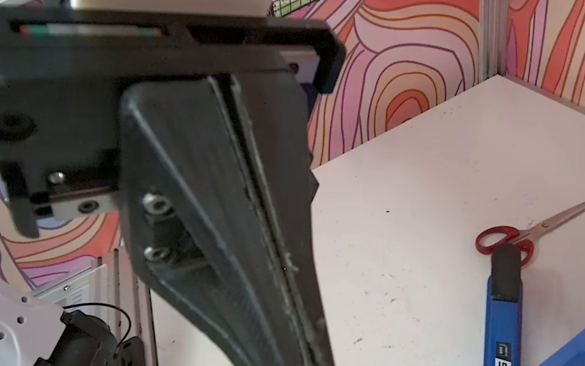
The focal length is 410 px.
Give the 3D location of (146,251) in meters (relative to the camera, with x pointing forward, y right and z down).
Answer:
(0.122, -0.042, 0.019)

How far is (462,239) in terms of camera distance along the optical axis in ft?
1.686

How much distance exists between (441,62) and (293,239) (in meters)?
0.756

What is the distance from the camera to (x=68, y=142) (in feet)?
0.334

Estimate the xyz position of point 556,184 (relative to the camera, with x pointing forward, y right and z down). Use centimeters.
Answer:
(53.4, 36.0, 0.2)

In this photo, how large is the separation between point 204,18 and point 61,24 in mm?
33

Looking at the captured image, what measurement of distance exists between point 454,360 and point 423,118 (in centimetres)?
44.1

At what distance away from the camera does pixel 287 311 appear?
91mm

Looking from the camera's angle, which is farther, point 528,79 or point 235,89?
point 528,79

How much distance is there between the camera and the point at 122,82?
3.88 inches

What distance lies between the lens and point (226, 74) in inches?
4.34

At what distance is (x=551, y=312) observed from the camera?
407mm

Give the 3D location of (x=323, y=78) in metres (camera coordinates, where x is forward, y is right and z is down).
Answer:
(0.145, 0.011, -0.033)

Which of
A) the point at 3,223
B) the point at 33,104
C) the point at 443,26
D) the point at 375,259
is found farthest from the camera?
the point at 443,26

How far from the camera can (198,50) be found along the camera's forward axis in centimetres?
10.9

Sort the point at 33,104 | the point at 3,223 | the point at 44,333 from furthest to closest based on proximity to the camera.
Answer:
the point at 3,223 > the point at 44,333 > the point at 33,104

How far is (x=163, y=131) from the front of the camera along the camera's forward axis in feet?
0.311

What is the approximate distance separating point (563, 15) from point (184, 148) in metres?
0.741

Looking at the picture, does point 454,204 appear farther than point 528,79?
No

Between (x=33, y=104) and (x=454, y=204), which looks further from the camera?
(x=454, y=204)

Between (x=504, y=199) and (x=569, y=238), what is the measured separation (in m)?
0.096

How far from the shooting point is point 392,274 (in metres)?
0.506

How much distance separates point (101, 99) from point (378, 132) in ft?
2.400
